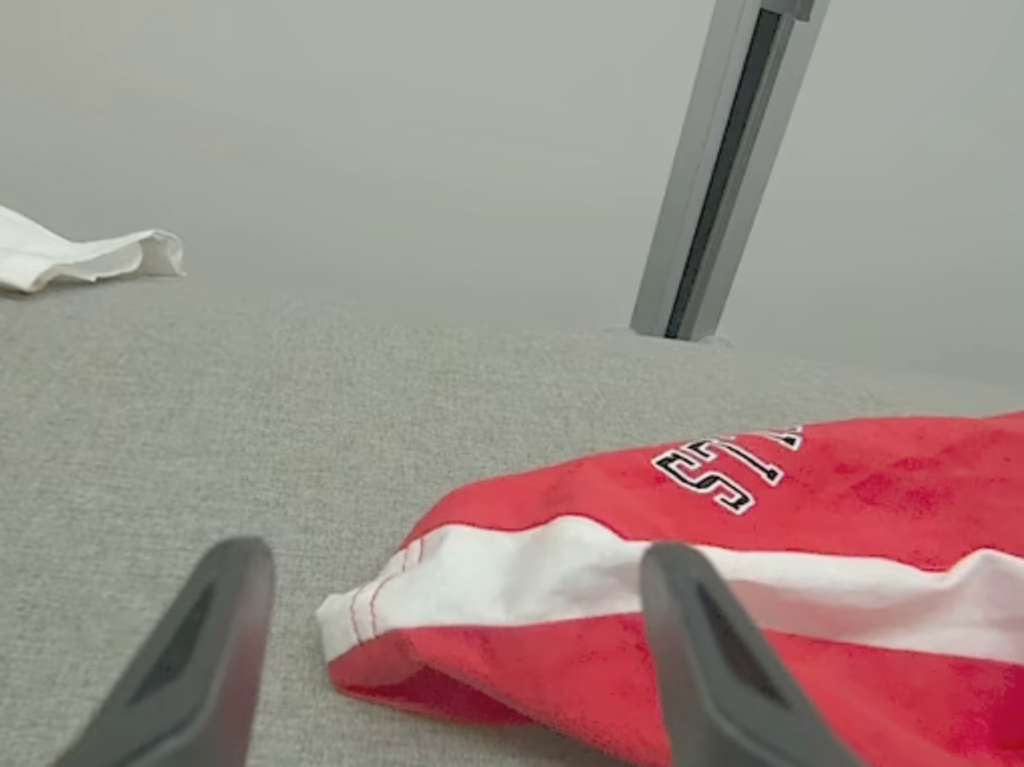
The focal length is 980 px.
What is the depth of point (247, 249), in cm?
70.4
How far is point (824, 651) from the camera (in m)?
0.22
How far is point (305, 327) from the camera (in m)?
0.40
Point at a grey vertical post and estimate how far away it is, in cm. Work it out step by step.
Location: (762, 55)
Endpoints: (703, 53), (801, 83)
Size in pixels = sqrt((801 - 703)^2 + (83 - 53)^2) = 102 px
Physical size: about 7.2 cm
Distance = focal length * physical size / size in pixels = 980 * 7.2 / 102 = 69.2 cm
